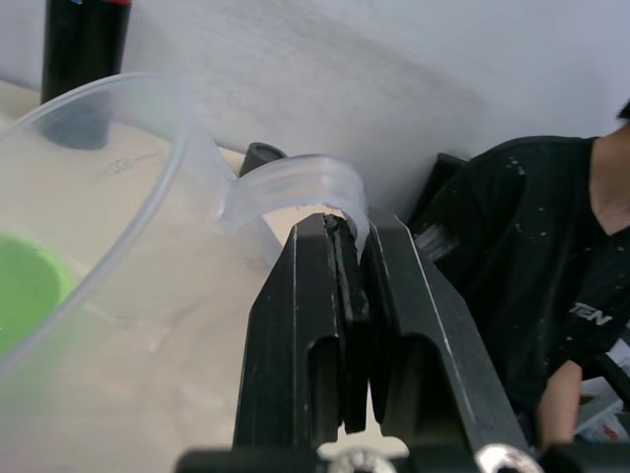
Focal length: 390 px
Ranking the surface at (361, 228) and the surface at (329, 47) by distance from the camera, which comes out farther?
The surface at (329, 47) is the farther one.
i need the depth for the surface at (498, 100)
Close to 828 mm.
how far away is the surface at (498, 100) from the surface at (329, 47)
About 398 mm, straight-line.
Report the point-to-point distance between the surface at (328, 248) and the surface at (264, 287).
Somewhere around 14 mm.
